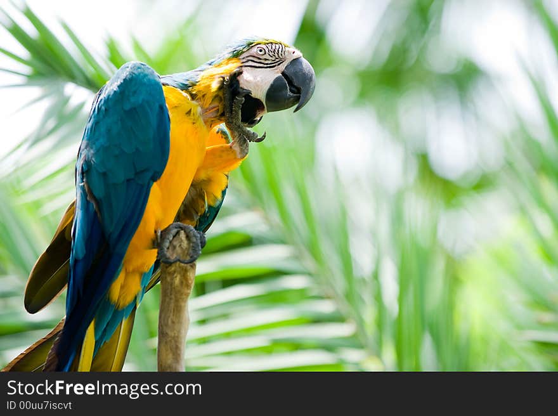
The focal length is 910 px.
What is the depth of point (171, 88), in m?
1.147
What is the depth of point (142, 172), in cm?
109.1
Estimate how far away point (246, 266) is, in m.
1.353
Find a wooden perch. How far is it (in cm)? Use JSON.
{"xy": [175, 305], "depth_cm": 103.6}
